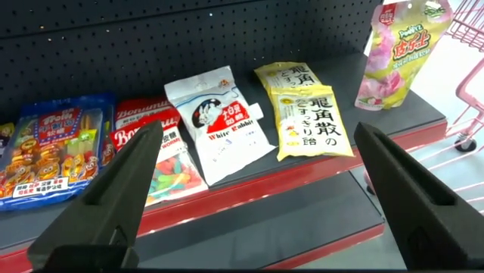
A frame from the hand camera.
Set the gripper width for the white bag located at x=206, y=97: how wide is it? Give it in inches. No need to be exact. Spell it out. five inches
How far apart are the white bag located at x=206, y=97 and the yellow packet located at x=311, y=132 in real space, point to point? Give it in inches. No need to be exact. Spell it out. eight inches
